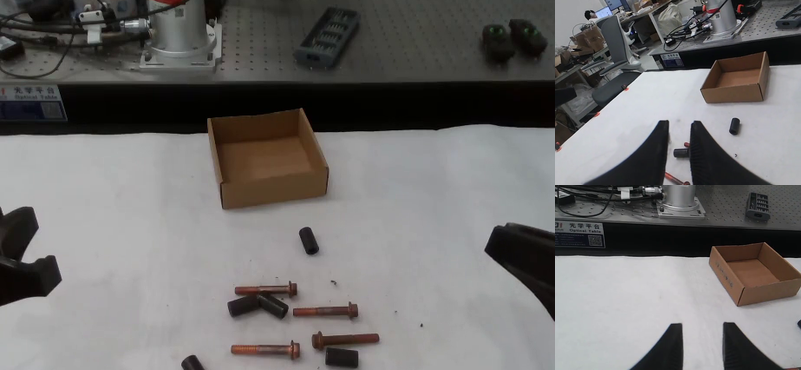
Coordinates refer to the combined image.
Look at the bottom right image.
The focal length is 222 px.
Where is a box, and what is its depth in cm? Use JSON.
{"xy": [771, 293], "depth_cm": 45.0}
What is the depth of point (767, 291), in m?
0.44
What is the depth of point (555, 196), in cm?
54.4
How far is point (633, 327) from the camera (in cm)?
37.1
